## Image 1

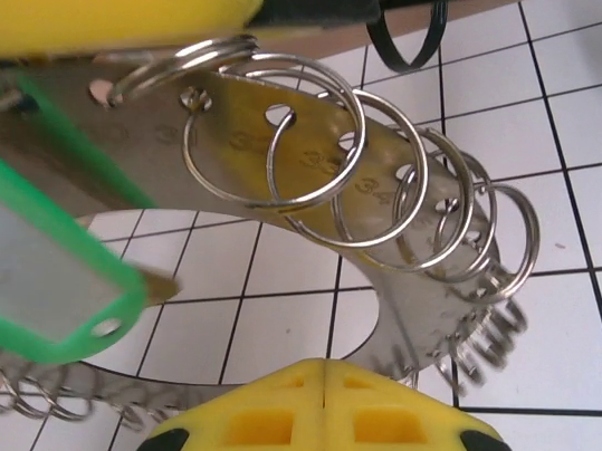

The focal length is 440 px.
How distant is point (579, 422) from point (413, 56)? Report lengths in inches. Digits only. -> 17.7
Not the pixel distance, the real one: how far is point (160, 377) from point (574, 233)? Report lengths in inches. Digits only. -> 15.0
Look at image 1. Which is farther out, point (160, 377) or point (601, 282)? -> point (160, 377)
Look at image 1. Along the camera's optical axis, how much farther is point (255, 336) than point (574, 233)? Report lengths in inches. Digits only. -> 2.8
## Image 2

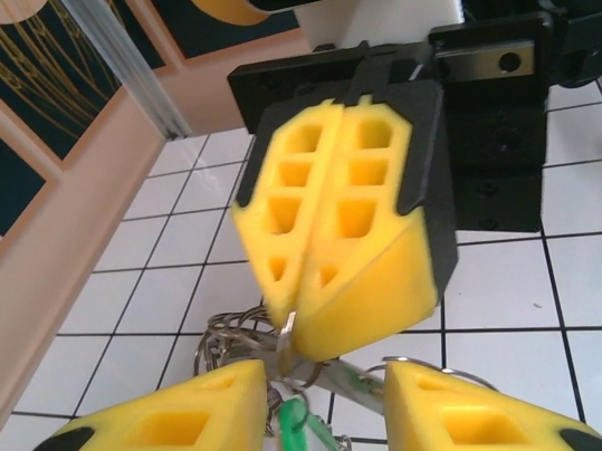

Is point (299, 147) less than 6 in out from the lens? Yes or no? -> yes
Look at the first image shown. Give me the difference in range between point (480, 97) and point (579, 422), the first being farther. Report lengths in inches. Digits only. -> 7.9
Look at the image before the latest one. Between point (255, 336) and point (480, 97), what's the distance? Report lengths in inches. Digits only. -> 13.3
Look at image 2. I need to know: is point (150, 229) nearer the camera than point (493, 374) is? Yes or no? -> no
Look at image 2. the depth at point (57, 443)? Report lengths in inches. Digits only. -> 2.5
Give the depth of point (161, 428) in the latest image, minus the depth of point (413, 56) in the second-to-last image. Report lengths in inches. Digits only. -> -19.0
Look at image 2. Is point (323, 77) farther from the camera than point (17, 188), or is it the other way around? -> point (17, 188)
